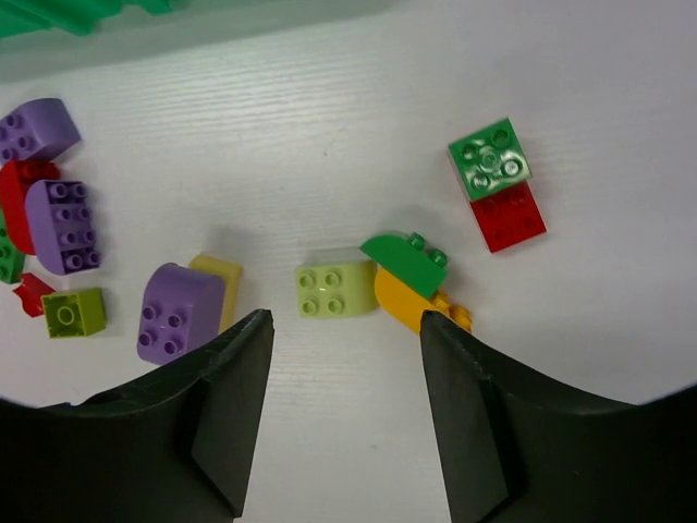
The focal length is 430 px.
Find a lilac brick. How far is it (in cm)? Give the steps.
Location: (59, 215)
Edges: (51, 181), (72, 272)
Apparent span = √((72 - 51)² + (272 - 181)²) = 93 px
Actual span ≈ 6.1 cm
Depth = focal length × actual span / apparent span = 430 × 6.1 / 93 = 28.2 cm
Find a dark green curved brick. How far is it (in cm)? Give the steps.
Location: (419, 266)
Edges: (380, 235), (442, 281)
Apparent span = √((442 - 380)² + (281 - 235)²) = 77 px
Actual span ≈ 4.2 cm
Depth = focal length × actual span / apparent span = 430 × 4.2 / 77 = 23.5 cm
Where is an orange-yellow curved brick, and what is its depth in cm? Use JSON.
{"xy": [395, 296], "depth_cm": 23.7}
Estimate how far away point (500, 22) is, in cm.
23.4
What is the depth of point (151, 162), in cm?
28.9
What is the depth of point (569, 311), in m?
0.25
